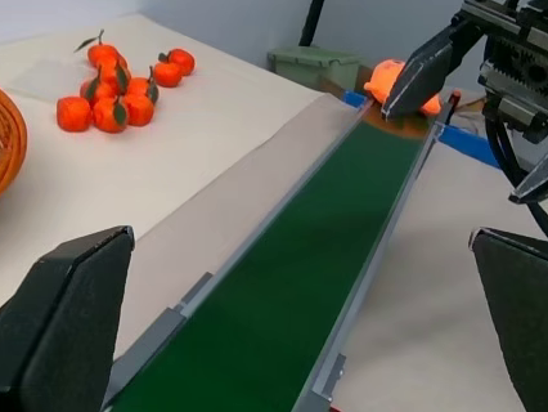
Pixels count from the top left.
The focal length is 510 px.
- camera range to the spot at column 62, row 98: 548 mm
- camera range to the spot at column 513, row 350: 90 mm
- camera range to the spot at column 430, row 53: 231 mm
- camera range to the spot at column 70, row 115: 536 mm
